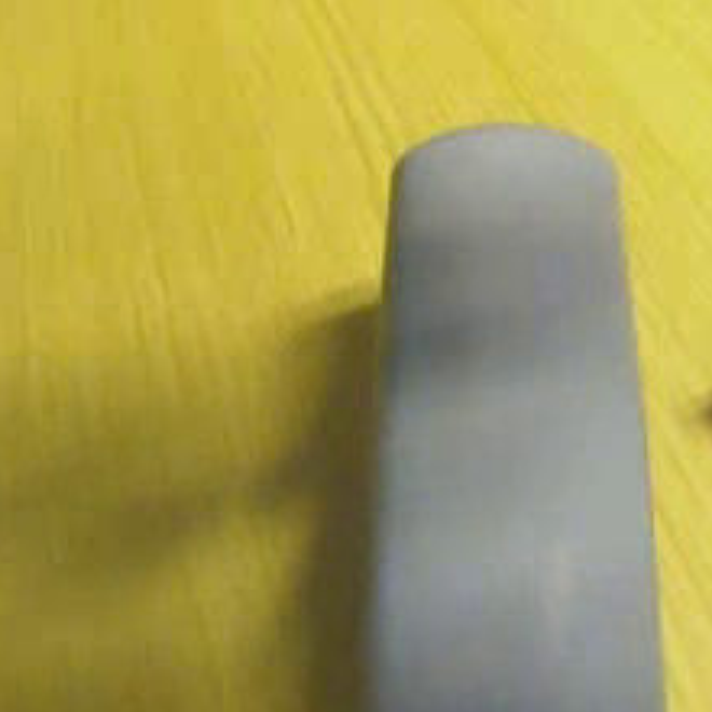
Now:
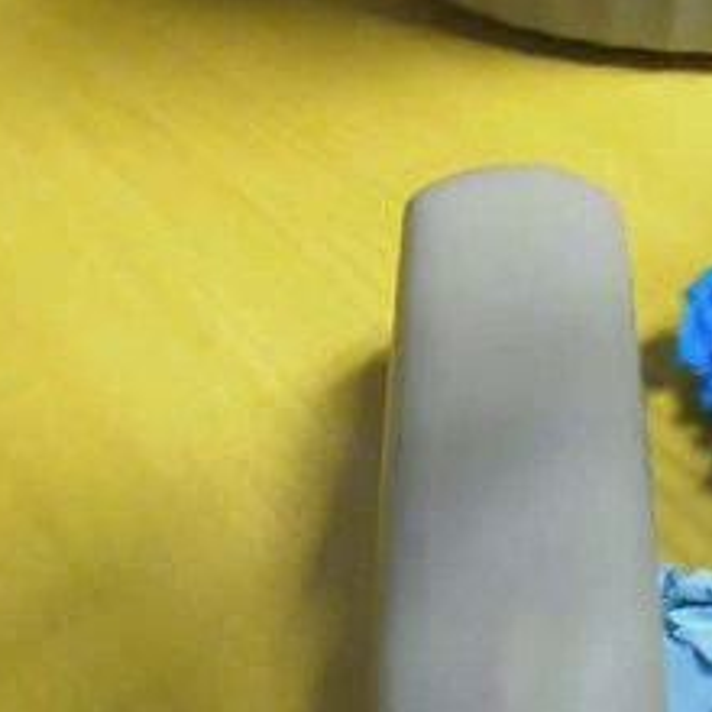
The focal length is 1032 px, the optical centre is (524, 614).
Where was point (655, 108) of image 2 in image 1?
out of view
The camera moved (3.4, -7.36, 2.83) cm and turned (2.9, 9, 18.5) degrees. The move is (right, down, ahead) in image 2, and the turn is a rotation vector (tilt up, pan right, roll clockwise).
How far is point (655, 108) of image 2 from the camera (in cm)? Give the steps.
Match in image 1: out of view, so can't triangulate
Depth by eye ≈ 24.6 cm
